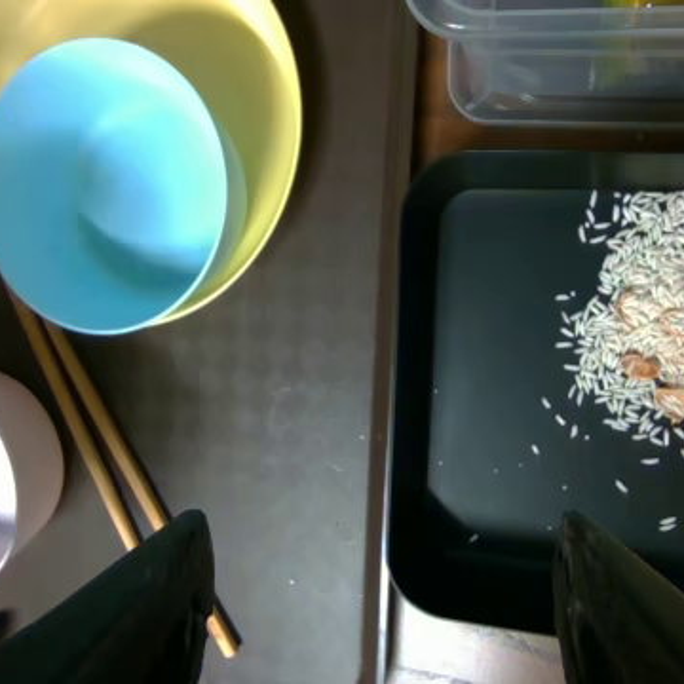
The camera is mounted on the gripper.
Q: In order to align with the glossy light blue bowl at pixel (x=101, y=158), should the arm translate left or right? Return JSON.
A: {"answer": "left"}
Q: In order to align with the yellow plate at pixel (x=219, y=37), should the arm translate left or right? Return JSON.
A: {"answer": "left"}
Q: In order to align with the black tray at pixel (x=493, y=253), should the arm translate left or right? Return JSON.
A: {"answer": "right"}
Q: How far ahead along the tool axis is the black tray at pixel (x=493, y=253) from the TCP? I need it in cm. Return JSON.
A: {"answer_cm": 18.7}
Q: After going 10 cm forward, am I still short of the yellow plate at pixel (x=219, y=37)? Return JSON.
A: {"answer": true}
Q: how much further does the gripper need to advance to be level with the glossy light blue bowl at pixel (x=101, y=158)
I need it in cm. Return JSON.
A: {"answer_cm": 23.6}
